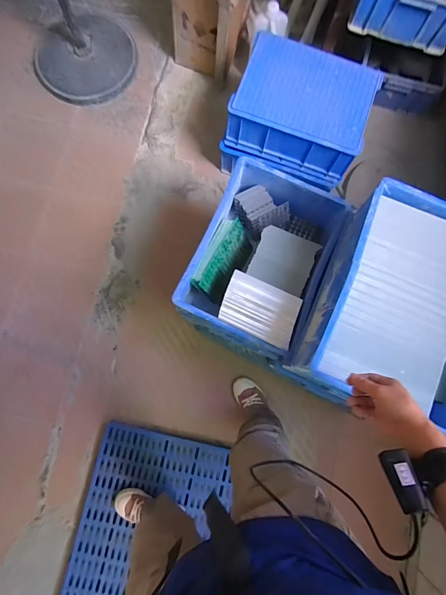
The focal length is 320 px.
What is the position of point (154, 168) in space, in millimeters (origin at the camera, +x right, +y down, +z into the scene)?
(-291, -546, 1341)

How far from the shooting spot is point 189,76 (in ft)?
4.547

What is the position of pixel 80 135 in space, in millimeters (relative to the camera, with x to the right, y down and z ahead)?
(-605, -690, 1344)

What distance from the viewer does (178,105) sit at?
1.368 metres

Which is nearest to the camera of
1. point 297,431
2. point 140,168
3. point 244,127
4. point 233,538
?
point 233,538

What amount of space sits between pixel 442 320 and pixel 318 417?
2.265ft

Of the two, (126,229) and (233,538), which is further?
(126,229)

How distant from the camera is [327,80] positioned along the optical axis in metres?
1.043

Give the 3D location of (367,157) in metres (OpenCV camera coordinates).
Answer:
(0.654, -0.631, 1.428)

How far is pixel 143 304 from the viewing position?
1250 mm

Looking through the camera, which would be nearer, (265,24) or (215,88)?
(265,24)

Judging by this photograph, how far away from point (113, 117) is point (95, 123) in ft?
0.271

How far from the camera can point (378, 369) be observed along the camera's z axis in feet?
2.168

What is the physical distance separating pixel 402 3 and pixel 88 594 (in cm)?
210.2

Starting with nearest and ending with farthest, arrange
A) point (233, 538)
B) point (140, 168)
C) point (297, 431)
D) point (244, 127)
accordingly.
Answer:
point (233, 538) < point (244, 127) < point (297, 431) < point (140, 168)

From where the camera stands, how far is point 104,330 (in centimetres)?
122.4

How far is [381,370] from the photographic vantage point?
25.99 inches

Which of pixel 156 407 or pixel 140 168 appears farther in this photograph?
pixel 140 168

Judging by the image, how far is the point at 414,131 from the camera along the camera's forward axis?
133.9 cm

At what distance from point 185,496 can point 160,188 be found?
1.182 meters

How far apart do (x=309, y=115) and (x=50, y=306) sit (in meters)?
1.203

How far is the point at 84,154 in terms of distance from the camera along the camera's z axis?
134.5cm

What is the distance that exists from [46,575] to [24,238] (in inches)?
48.58
